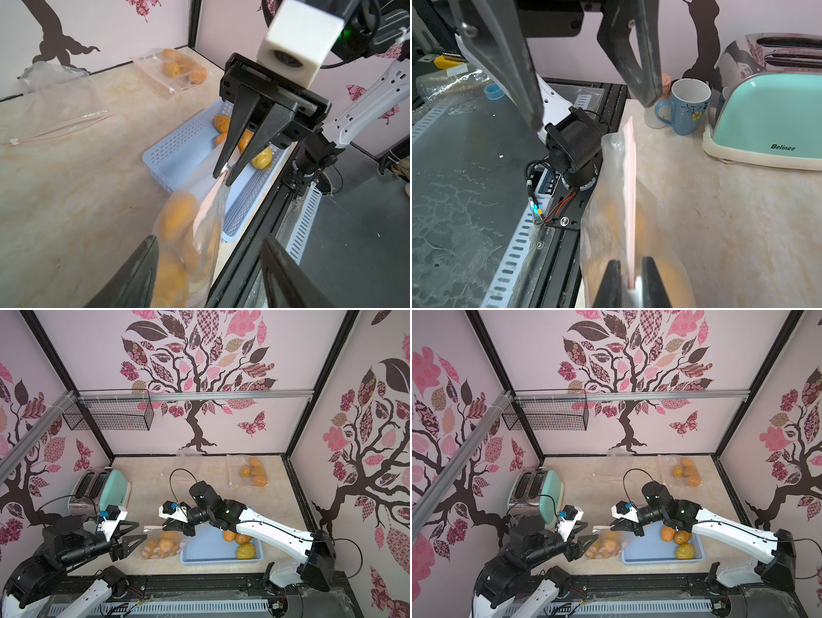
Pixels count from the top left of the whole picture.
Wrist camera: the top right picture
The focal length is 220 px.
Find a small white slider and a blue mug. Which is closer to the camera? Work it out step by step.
Small white slider: at (633, 294), depth ~ 8.1 cm
Blue mug: at (687, 107), depth ~ 45.3 cm
Compare the depths: 8.1 < 45.3
Closer to the camera: small white slider
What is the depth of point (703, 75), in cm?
59.3
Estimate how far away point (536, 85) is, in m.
0.09
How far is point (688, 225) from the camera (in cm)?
38.9
